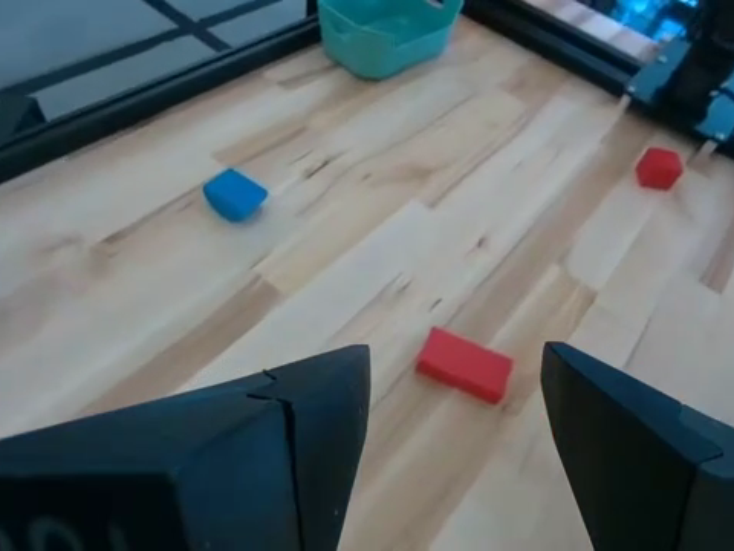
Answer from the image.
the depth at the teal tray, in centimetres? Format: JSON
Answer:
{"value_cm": 48.6}
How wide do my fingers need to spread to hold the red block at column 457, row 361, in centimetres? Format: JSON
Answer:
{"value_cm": 3.3}
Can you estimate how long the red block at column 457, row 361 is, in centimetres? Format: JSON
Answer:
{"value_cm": 6.0}
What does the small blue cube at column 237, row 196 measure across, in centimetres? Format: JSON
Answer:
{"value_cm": 4.1}
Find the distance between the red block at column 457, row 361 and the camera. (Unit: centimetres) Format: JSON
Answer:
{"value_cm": 33.6}
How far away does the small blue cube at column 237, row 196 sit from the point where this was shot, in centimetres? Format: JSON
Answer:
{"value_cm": 38.1}
